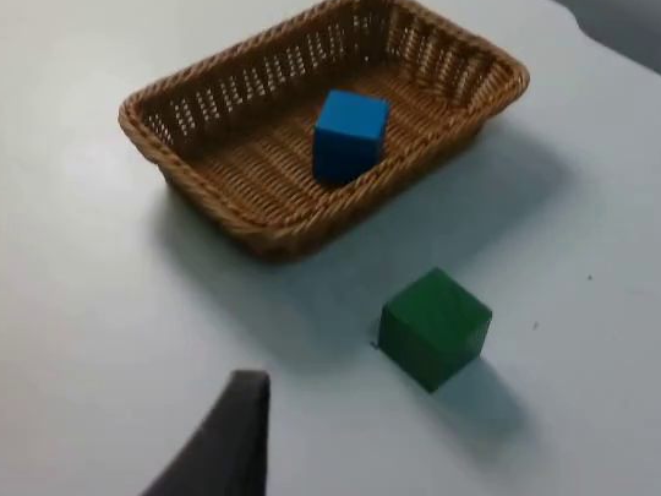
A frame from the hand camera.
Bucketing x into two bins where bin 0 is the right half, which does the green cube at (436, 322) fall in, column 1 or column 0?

column 0

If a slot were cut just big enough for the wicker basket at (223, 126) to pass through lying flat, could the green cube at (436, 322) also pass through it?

yes

